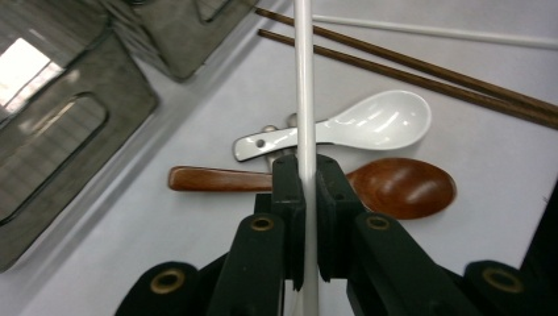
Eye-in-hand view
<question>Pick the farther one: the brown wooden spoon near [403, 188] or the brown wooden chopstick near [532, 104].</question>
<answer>the brown wooden chopstick</answer>
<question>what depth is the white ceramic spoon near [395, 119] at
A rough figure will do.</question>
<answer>0.20 meters</answer>
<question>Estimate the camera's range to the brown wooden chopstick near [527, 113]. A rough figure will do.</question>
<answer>0.21 meters</answer>
